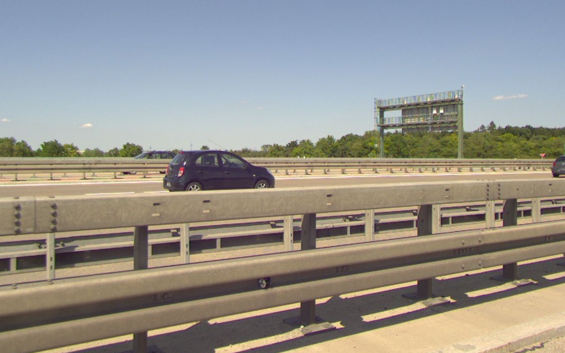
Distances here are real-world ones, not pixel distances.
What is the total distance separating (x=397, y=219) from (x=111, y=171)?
28.0 ft

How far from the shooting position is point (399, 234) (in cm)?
918

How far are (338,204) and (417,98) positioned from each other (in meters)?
69.1

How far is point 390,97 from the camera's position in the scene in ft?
241

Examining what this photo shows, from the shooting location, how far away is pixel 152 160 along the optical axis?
44.3ft

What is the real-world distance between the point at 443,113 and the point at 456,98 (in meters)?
3.50

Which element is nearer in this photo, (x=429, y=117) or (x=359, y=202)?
(x=359, y=202)

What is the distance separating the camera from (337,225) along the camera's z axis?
20.5ft

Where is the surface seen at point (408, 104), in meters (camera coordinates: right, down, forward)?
(19.34, -10.87, 70.70)

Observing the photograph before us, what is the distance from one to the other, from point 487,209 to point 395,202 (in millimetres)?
4617

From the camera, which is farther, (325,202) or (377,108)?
(377,108)

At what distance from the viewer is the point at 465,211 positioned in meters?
7.79

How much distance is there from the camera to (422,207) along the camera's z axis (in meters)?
4.26

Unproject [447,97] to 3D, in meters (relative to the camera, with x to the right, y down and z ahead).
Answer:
(23.15, -10.82, 64.95)

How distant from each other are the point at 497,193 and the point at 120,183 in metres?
10.4

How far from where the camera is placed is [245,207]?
9.89 feet

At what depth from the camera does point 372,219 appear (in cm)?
636

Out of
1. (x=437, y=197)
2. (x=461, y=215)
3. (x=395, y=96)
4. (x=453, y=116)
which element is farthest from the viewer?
(x=395, y=96)

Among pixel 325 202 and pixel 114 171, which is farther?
pixel 114 171

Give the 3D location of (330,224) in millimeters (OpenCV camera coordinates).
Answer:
(638, 616, 6179)

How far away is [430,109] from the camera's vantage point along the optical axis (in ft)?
224

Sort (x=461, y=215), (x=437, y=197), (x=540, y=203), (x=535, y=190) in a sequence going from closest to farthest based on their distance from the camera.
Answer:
(x=437, y=197) < (x=535, y=190) < (x=461, y=215) < (x=540, y=203)

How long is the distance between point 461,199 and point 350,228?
2271 mm
